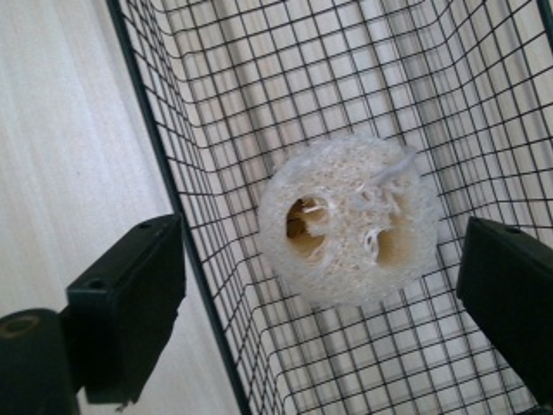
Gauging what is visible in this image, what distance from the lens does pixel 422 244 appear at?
0.417ft

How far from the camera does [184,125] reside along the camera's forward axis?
21.0cm

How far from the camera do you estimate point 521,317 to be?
7.5 cm

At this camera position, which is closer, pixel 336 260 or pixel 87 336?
pixel 87 336

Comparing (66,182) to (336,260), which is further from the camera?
(66,182)

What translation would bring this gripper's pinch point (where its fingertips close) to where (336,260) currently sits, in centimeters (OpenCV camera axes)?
(1.0, 1.2, 2.0)

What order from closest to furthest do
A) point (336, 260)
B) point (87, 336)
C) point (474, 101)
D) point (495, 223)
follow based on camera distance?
point (87, 336), point (495, 223), point (336, 260), point (474, 101)

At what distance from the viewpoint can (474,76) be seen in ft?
0.612

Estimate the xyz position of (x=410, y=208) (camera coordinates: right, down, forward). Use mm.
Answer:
(45, 0, 125)

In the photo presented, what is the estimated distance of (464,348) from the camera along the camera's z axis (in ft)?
0.695

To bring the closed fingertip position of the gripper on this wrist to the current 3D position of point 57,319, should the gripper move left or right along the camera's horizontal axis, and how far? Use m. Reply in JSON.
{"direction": "left", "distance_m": 0.047}

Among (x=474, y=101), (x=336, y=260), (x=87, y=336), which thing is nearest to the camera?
(x=87, y=336)

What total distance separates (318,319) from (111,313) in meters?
0.163

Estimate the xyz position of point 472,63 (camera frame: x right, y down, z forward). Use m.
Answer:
(0.109, -0.081, 0.206)

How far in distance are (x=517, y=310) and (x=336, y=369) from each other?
0.155 meters

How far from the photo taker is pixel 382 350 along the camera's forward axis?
21.2 cm

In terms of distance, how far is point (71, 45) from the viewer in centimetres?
21.0

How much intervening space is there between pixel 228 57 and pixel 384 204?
0.132m

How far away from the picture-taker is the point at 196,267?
0.131m

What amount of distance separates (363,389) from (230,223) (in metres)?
0.121

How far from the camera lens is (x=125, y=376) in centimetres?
6.8

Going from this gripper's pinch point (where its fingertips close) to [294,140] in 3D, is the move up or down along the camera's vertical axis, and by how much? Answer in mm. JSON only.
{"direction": "up", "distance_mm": 43}

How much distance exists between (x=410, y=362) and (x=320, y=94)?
0.160 metres

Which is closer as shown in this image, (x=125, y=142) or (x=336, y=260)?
(x=336, y=260)

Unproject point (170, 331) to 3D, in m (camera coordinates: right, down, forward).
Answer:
(-0.025, 0.029, 0.089)

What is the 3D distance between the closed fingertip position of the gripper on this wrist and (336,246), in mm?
23

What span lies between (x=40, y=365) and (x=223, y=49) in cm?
19.1
